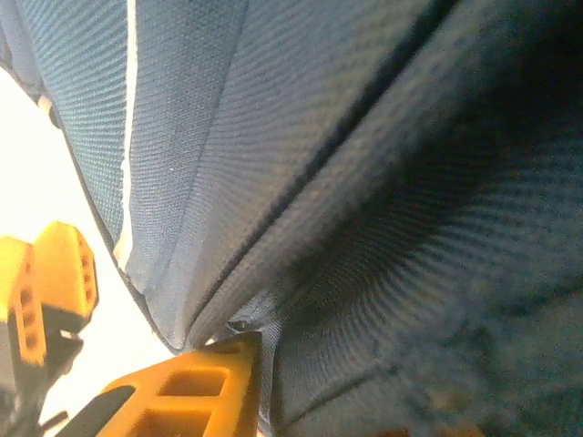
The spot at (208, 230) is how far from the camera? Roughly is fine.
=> approximately 0.09 m
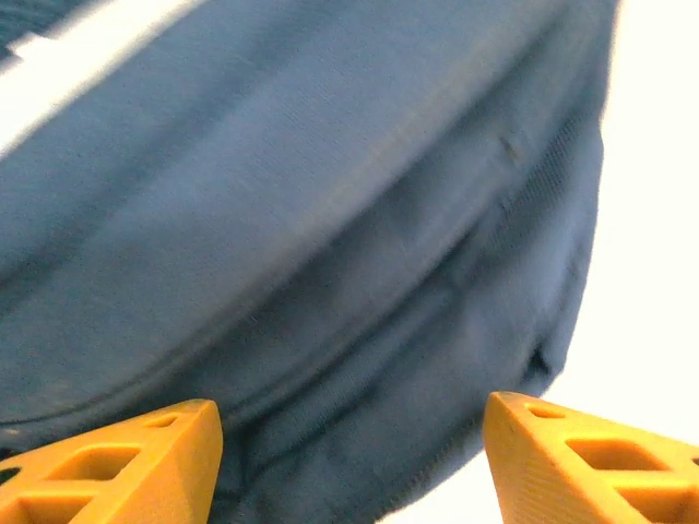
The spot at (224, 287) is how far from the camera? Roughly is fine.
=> approximately 0.08 m
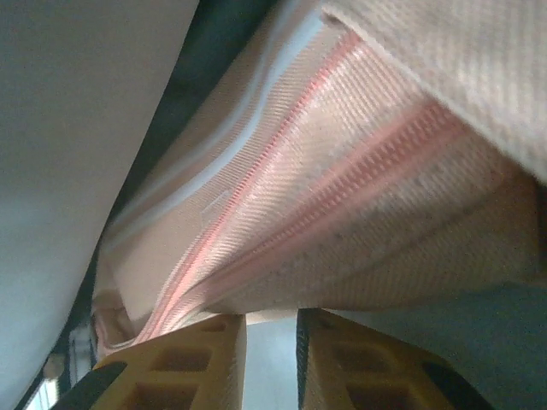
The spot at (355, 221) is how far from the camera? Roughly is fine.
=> approximately 0.07 m
